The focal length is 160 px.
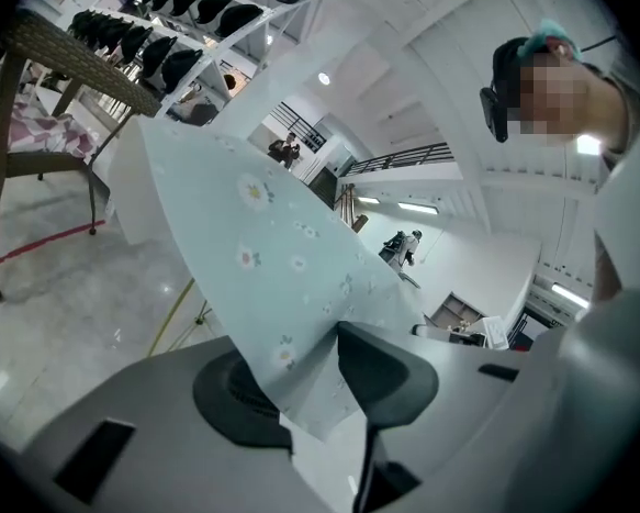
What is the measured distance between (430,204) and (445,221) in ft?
1.79

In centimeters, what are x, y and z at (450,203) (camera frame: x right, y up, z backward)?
(282.9, 108.7, -296.6)

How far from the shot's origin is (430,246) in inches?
130.63

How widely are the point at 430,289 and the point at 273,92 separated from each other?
3696 millimetres

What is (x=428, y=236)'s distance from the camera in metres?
3.48

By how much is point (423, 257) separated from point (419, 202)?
4.824 feet

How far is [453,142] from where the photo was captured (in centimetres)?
152.5

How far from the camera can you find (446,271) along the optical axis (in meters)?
2.80

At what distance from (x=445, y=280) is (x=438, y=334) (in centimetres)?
335.1

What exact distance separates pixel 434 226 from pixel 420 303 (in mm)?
1864

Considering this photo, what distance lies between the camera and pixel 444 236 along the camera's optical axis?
317.3 cm

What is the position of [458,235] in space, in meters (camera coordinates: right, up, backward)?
(2.893, 0.389, -2.905)

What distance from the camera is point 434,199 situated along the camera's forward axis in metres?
3.25

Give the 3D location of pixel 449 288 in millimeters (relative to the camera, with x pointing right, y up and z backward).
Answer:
(2357, -611, -2608)

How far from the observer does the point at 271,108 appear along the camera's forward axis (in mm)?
1006

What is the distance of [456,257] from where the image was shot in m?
2.76

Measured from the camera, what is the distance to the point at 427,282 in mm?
2995
